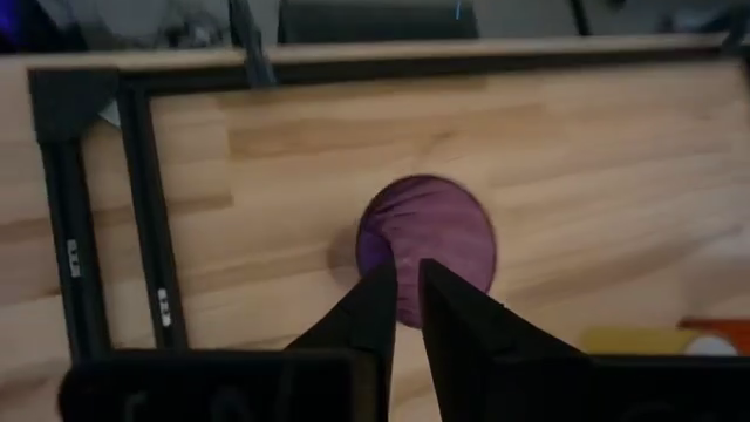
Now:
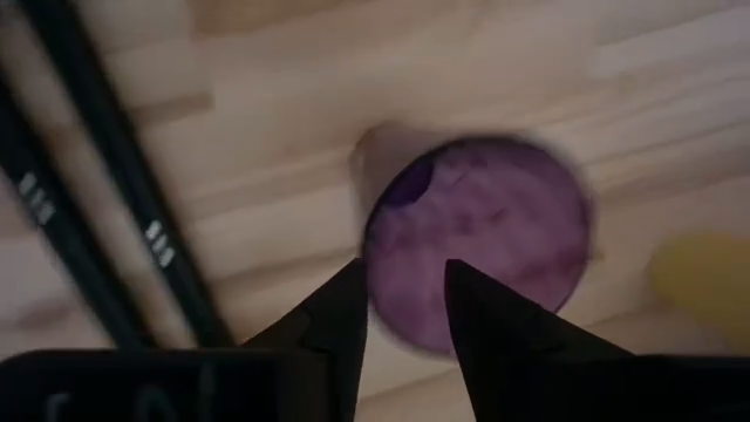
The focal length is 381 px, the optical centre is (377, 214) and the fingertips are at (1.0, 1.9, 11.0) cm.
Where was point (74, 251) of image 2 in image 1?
[86, 307]
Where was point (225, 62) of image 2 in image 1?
[248, 176]
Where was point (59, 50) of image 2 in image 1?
[139, 156]
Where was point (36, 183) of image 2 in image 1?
[76, 248]
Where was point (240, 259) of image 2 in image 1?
[228, 332]
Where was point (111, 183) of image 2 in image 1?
[140, 253]
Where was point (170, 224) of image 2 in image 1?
[175, 293]
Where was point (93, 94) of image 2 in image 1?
[152, 186]
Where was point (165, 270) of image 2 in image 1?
[165, 329]
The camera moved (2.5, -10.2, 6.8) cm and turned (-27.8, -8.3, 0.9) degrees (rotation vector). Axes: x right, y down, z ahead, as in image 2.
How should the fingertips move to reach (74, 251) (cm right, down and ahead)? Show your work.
In image 1: (86, 307)
Lens distortion: small
Without the rotation = (86, 307) rotated by (27.8, 8.3, -0.9) degrees = (165, 122)
Parallax in y = 122 - 251 = -129 px
Pixels from centre = 122 - 214 = -92 px
Depth = (focal length * move down - pixels from centre * move ahead) / parallax = (381 * (-10.2) - (-92) * 6.8) / (-129) = (-3886.2 - (-625.6)) / (-129) = -3260.6 / (-129) = 25.3 cm
Right of the camera: about -20.4 cm
Down from the camera: about 2.5 cm
Offset = (right, down, depth) - fingertips = (-20.4, 2.5, 25.3) - (1.0, 1.9, 11.0) = (-21.4, 0.6, 14.3) cm
Between the fingers? no
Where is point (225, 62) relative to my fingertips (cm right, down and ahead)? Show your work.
In image 1: (248, 176)
Lens distortion: small
Without the rotation = (248, 176) rotated by (27.8, 8.3, -0.9) degrees = (288, -30)
Parallax in y = -30 - 62 = -92 px
Pixels from centre = -30 - 214 = -244 px
Depth = (focal length * move down - pixels from centre * move ahead) / parallax = (381 * (-10.2) - (-244) * 6.8) / (-92) = (-3886.2 - (-1659.2)) / (-92) = -2227 / (-92) = 24.2 cm
Right of the camera = (x - centre x) * depth / focal length = (225 - 377) * 24.2 / 381 = -9.7 cm
Down from the camera = (y - centre y) * depth / focal length = (62 - 214) * 24.2 / 381 = -9.7 cm
Offset = (right, down, depth) - fingertips = (-9.7, -9.7, 24.2) - (1.0, 1.9, 11.0) = (-10.7, -11.6, 13.2) cm
Between the fingers? no
